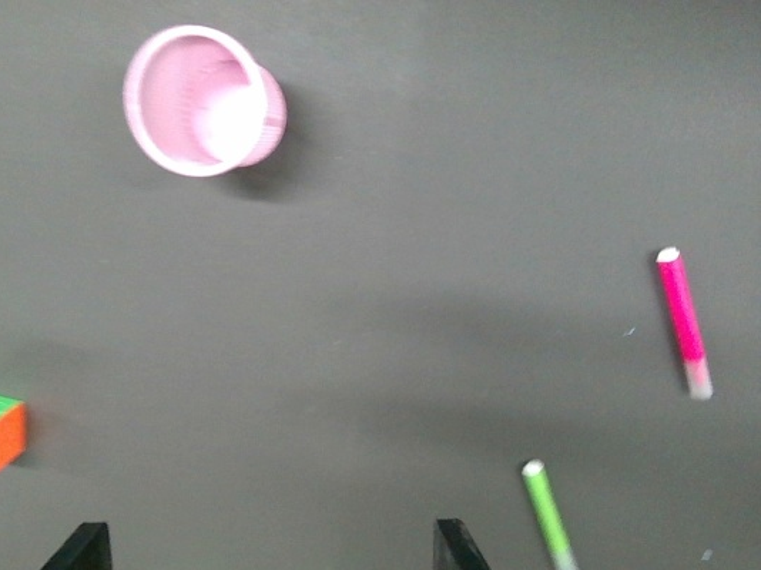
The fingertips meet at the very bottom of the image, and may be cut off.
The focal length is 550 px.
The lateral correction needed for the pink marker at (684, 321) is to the right.
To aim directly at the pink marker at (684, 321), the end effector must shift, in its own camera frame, up.
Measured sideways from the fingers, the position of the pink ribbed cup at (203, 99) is 7 cm to the left.
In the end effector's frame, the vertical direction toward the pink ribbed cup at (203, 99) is up.
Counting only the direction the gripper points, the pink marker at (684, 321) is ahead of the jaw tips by 28 cm.
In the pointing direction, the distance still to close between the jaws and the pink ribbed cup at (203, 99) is 29 cm.
